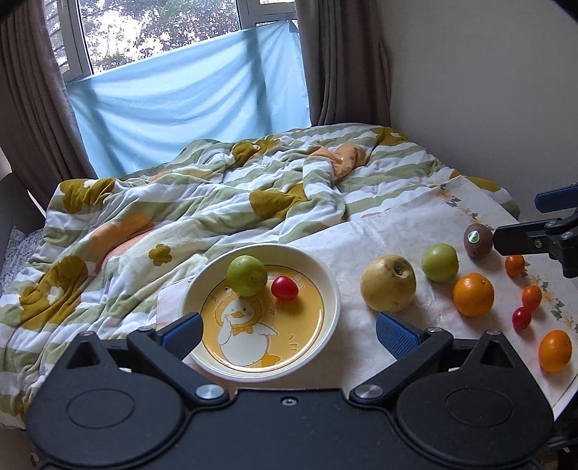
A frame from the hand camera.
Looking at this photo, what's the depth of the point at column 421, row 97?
99.3 cm.

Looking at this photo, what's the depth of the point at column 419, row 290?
32.3 cm.

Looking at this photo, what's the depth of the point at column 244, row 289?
32.3 cm.

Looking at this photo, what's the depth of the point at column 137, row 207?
75.4 cm.

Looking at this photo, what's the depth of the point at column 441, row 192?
47.0 cm.

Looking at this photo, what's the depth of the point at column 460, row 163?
95.0 cm.

